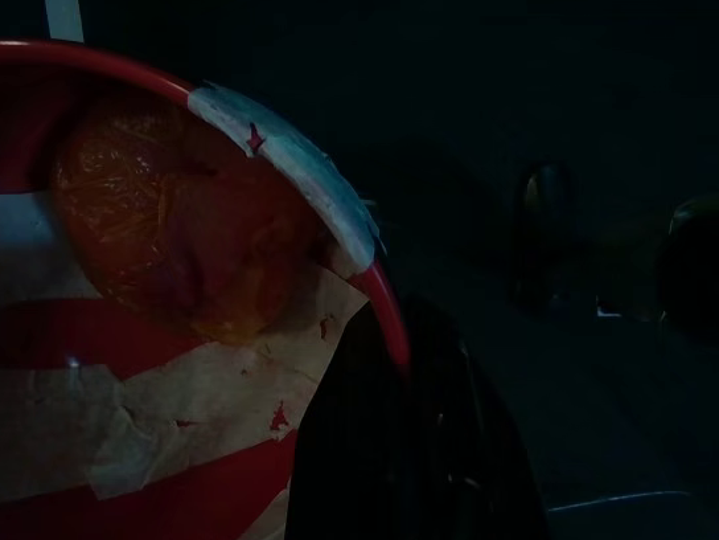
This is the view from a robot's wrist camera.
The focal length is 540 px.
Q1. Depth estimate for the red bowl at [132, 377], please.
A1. 14.2 centimeters

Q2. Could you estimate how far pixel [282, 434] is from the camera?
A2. 13.6 centimeters

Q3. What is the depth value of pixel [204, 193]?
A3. 13.1 centimeters

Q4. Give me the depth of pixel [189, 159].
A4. 12.9 centimeters

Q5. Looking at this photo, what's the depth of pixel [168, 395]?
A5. 14.2 centimeters

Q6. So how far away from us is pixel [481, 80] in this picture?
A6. 64.9 centimeters

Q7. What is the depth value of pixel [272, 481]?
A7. 13.2 centimeters

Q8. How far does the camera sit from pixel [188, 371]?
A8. 14.2 centimeters

